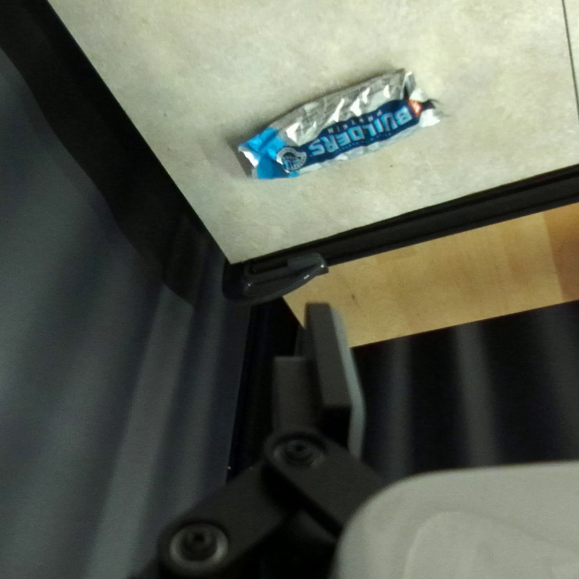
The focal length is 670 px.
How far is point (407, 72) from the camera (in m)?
0.444
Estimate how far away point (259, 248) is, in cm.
60.6
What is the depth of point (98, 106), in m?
0.592
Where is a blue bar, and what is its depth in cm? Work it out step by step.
Position in the image: (338, 126)
Edges: (248, 161), (421, 96)
Apparent size = sqrt((421 - 248)^2 + (161 - 96)^2) = 185 px
True size ≈ 12.9 cm
Depth = focal length * true size / apparent size = 670 * 12.9 / 185 = 46.7 cm
